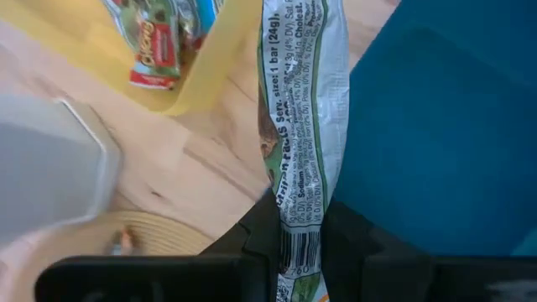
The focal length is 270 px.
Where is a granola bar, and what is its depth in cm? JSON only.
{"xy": [303, 117], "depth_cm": 7.3}
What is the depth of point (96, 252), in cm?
28.5
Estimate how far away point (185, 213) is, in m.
0.259
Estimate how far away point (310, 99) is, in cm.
7.3
